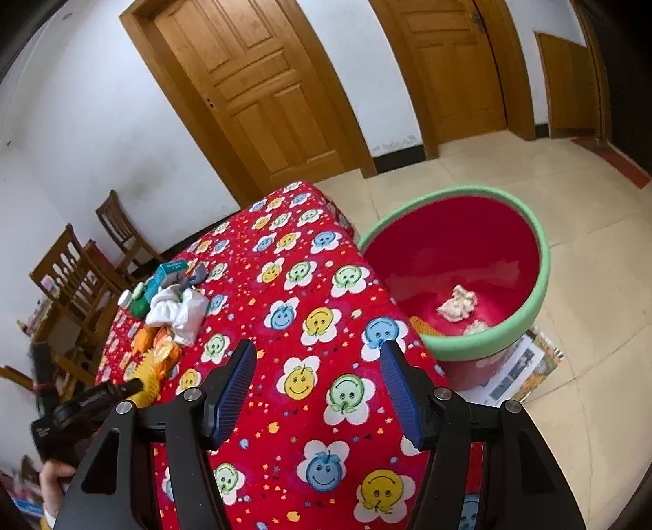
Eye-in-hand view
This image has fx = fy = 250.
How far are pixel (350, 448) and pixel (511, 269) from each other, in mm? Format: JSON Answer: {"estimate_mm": 323}
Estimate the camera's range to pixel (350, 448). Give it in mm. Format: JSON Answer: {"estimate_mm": 134}
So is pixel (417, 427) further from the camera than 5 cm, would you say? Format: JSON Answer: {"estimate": true}
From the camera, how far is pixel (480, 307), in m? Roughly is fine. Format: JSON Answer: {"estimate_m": 0.40}
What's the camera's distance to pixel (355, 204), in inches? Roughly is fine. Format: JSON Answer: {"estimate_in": 55}
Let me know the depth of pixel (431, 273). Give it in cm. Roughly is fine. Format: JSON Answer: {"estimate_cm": 41}
